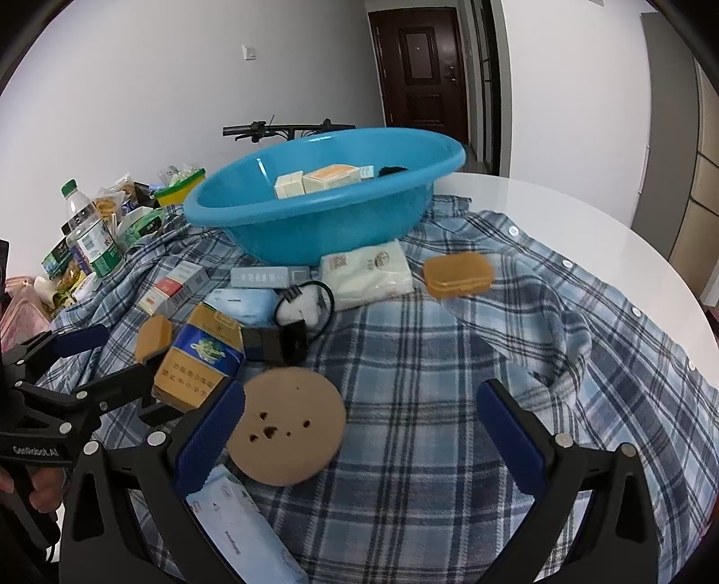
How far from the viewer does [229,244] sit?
0.365 meters

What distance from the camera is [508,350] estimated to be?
0.179 meters

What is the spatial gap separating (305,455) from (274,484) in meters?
0.026

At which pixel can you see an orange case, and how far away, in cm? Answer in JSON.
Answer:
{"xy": [459, 274], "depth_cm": 22.4}

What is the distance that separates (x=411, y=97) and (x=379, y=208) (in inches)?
159.31

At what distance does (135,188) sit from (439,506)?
92.3cm

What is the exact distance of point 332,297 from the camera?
0.214 metres

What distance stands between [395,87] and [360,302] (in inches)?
163.25

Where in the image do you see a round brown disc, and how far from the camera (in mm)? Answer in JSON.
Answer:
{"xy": [288, 426], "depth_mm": 147}

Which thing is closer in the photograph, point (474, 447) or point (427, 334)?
point (474, 447)

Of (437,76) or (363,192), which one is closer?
(363,192)

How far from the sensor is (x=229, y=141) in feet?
3.234

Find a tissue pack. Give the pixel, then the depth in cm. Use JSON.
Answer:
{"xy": [366, 274], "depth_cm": 22.3}

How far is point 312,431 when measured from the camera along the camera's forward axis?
144 mm

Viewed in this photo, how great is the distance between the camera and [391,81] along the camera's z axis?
2.964 m

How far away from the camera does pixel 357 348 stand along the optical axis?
0.195m

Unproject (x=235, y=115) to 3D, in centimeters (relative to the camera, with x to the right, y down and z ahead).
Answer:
(-56.4, -85.3, 97.1)

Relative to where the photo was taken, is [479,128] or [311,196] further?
[479,128]

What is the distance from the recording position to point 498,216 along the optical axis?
0.287 meters

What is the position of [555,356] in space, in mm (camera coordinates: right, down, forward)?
(135, 39, 152)
